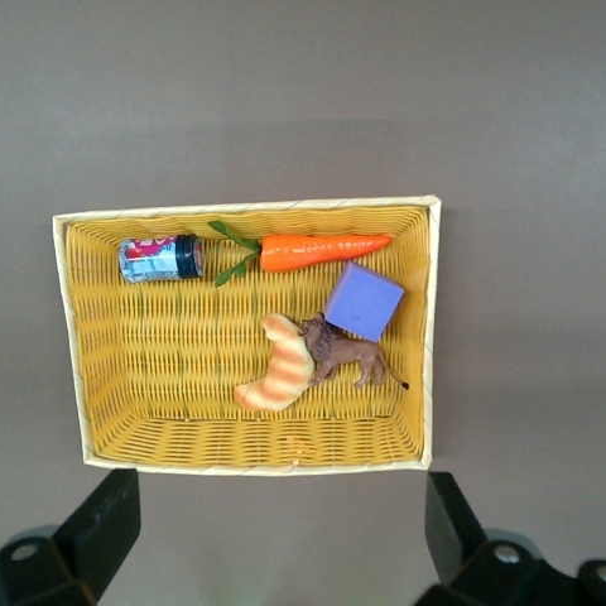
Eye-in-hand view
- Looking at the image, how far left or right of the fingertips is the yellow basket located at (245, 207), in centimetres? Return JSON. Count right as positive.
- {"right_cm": -5.9}
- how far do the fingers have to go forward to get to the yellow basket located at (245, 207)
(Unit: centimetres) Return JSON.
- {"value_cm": 33.3}
